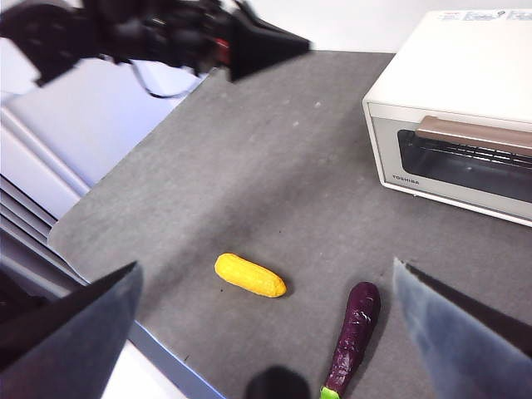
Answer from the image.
Tell me whether the eggplant or the corn is closer to the end effector's fingertips.
Answer: the eggplant
is the oven more right than the gripper fingers
Answer: yes
Along the gripper's forward direction, how far do the fingertips have left to the oven?
Answer: 30.9 cm
Does the robot need to move its hand up or down, as its camera sees things, to point at the oven?
Answer: up
